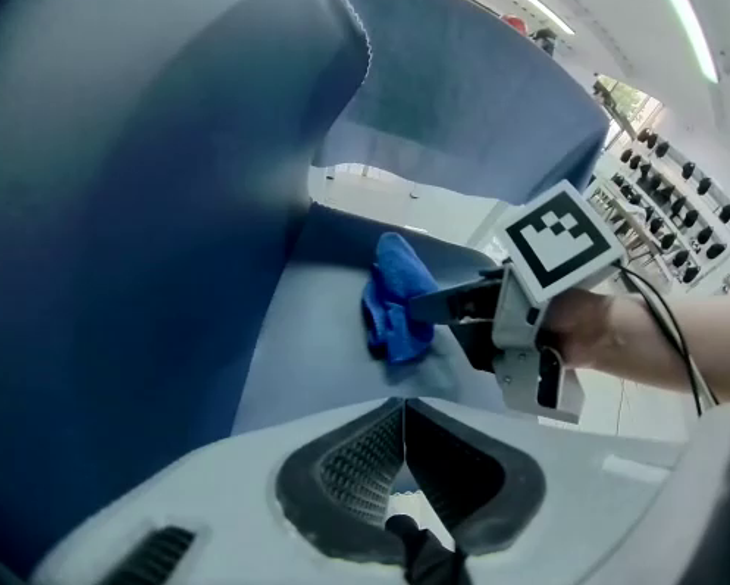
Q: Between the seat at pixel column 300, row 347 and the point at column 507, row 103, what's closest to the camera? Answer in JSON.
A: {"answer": "seat at pixel column 300, row 347"}
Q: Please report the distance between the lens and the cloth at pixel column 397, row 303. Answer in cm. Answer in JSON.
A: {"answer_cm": 23.9}
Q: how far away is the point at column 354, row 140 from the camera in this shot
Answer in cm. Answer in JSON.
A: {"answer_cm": 38.9}
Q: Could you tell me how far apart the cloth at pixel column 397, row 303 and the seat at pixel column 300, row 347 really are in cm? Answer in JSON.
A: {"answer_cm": 11.3}
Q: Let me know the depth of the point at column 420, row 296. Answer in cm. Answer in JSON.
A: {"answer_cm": 21.0}
